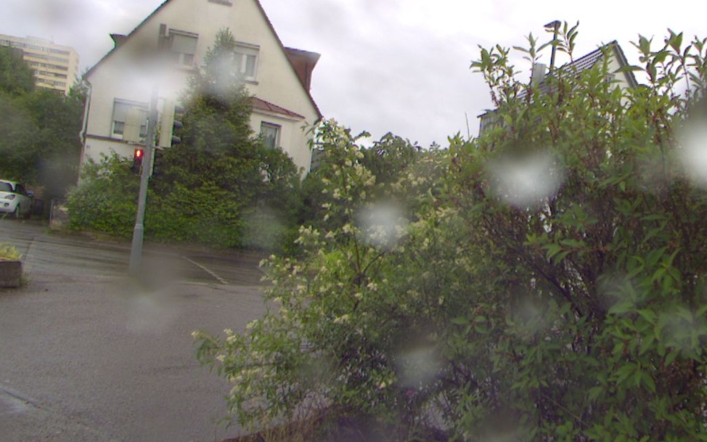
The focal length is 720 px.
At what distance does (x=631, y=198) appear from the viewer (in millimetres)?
2004

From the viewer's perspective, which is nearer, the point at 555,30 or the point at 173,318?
the point at 555,30

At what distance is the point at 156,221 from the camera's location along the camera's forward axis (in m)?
24.9

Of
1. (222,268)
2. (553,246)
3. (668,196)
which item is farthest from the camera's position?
(222,268)

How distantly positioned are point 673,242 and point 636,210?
247mm

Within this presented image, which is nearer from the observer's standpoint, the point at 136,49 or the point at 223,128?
the point at 223,128

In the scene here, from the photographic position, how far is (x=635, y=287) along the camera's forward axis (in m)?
2.09

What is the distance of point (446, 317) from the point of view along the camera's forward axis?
299 centimetres

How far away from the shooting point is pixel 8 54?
1663 inches

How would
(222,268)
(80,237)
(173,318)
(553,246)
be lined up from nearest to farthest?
(553,246)
(173,318)
(222,268)
(80,237)

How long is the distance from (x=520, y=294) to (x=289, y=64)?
27.1 m

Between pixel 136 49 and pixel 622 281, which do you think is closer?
pixel 622 281

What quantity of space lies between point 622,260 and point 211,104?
81.7 feet

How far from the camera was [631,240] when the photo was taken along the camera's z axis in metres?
2.20

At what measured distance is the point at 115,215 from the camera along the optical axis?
24738 mm

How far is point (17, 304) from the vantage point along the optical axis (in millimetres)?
8382

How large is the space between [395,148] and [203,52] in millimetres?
13504

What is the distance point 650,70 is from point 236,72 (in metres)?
28.1

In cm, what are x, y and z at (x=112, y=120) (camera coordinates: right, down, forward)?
(-873, -352, 2784)

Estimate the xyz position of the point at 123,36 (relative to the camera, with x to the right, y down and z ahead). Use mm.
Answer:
(-9478, -7401, 31678)

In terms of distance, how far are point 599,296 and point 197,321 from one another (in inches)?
255

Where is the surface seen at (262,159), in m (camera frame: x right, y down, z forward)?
(-3.15, -2.12, 26.26)

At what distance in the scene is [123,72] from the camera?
27.8m
